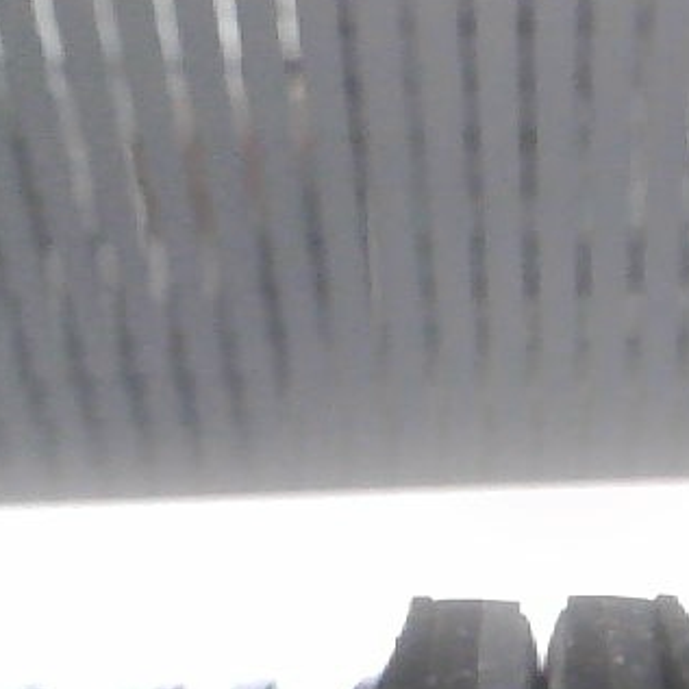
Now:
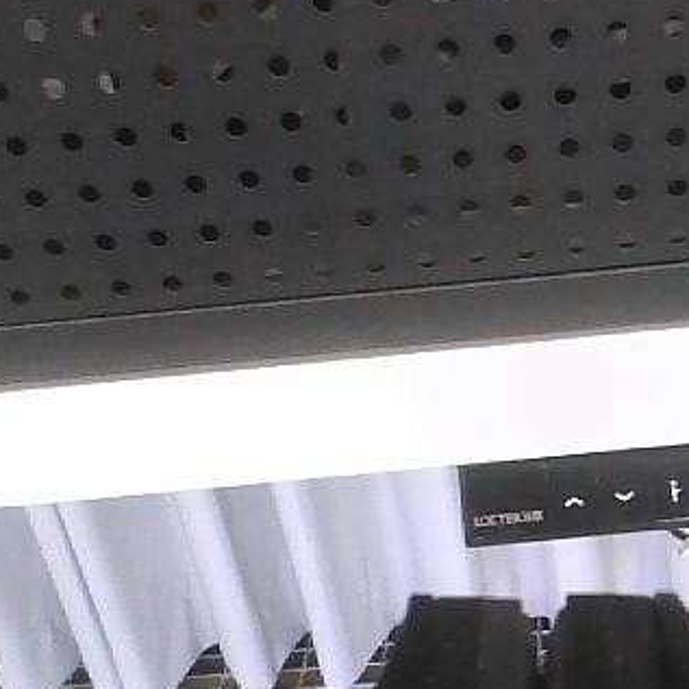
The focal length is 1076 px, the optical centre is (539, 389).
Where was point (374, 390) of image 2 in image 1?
[382, 528]
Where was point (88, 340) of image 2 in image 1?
[110, 464]
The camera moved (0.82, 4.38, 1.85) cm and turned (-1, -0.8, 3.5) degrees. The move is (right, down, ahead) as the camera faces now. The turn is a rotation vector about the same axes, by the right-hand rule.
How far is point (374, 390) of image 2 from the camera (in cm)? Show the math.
Same point in image 1: (382, 528)
Lens distortion: small
Without the rotation = (382, 528) rotated by (1, 0.8, -3.5) degrees = (406, 518)
Parallax in y = 518 - 390 = 128 px
Pixels from centre = 518 - 389 = 129 px
Depth = (focal length * move down - pixels from centre * move ahead) / parallax = (1076 * 4.38 - 129 * 1.85) / 128 = (4712.88 - 238.65) / 128 = 4474.23 / 128 = 35.0 cm
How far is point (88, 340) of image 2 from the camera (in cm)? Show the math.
Same point in image 1: (110, 464)
Lens distortion: small
Without the rotation = (110, 464) rotated by (1, 0.8, -3.5) degrees = (133, 470)
Parallax in y = 470 - 340 = 130 px
Pixels from centre = 470 - 389 = 81 px
Depth = (focal length * move down - pixels from centre * move ahead) / parallax = (1076 * 4.38 - 81 * 1.85) / 130 = (4712.88 - 149.85) / 130 = 4563.03 / 130 = 35.1 cm
